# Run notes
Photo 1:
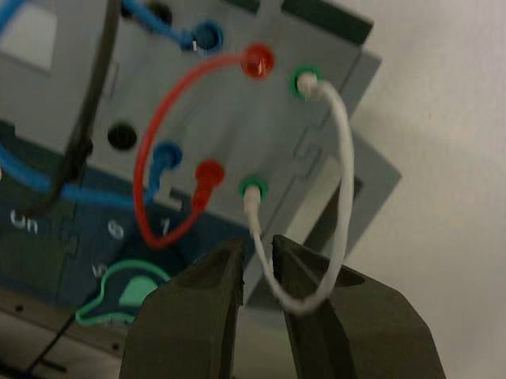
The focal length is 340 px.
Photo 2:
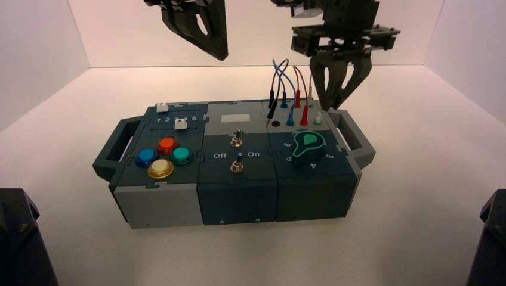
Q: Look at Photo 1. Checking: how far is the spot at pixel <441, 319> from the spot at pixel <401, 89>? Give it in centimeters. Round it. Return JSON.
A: {"result_cm": 20}
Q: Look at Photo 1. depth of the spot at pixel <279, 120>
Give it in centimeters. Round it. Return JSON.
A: {"result_cm": 14}
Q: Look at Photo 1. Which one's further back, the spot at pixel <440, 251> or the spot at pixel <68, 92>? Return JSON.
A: {"result": "spot at pixel <440, 251>"}
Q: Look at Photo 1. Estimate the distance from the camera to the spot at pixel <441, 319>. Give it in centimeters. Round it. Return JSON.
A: {"result_cm": 29}
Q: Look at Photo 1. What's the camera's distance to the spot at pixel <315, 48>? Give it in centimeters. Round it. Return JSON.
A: {"result_cm": 13}
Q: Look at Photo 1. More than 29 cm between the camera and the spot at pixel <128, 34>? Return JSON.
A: {"result": false}
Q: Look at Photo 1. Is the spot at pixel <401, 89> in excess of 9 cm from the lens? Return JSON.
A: {"result": true}
